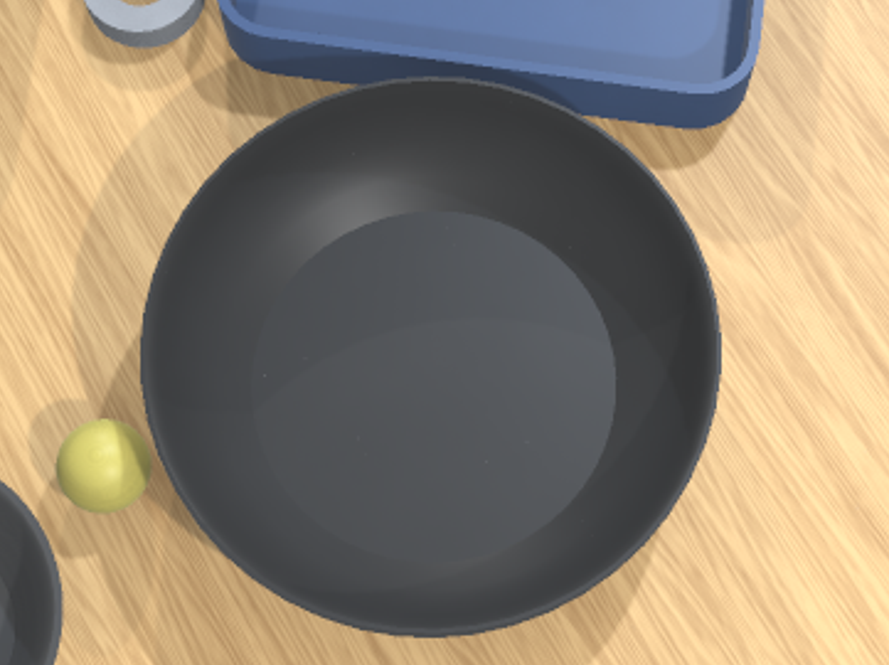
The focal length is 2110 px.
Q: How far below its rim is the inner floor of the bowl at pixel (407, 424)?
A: 6.3cm
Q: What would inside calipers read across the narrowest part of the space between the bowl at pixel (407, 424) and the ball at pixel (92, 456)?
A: 1.6cm
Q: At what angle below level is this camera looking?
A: 73 degrees
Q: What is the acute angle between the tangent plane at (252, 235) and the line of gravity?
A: 46 degrees
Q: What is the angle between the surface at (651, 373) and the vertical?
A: 52 degrees
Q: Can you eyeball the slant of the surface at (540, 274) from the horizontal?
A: 0 degrees
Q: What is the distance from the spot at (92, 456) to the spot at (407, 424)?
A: 14.5cm
